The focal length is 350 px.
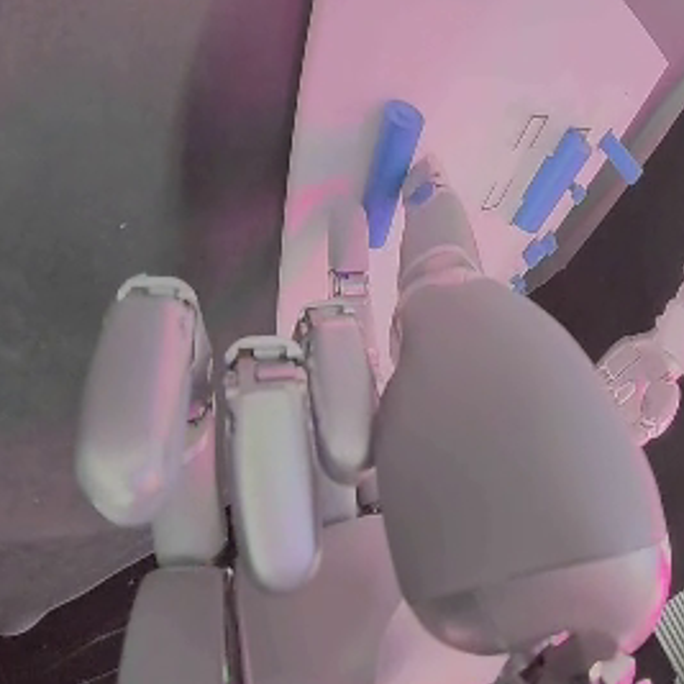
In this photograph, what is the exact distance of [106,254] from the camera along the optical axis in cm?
9.1

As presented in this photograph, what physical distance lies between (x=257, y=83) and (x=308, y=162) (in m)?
0.03

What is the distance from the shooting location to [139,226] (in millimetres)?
92

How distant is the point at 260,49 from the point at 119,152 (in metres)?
0.04

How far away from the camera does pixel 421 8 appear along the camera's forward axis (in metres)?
0.08

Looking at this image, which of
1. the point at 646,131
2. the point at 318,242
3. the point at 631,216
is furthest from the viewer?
the point at 631,216

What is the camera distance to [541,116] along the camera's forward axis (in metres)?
0.14

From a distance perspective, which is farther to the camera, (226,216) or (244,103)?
(226,216)

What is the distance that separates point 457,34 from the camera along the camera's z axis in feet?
0.30

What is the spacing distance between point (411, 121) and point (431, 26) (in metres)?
0.03

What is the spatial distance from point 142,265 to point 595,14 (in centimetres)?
21.5

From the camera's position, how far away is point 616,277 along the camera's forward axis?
26.30 inches

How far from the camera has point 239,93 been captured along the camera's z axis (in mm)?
81

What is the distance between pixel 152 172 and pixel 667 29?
35.3 centimetres

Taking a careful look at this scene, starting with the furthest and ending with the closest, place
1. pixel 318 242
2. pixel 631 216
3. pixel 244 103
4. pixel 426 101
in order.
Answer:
pixel 631 216 > pixel 318 242 > pixel 426 101 > pixel 244 103

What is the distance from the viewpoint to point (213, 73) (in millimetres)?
73

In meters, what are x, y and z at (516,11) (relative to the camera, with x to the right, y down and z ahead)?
(0.059, -0.097, 0.091)

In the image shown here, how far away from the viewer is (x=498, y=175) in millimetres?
163

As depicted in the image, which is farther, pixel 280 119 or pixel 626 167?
pixel 626 167

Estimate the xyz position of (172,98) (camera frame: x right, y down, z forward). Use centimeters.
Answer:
(-4.3, -4.5, 7.2)

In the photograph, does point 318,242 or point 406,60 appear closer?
point 406,60

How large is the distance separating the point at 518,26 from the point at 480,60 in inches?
0.82

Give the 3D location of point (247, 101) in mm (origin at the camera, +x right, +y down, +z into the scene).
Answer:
(-27, -50, 83)
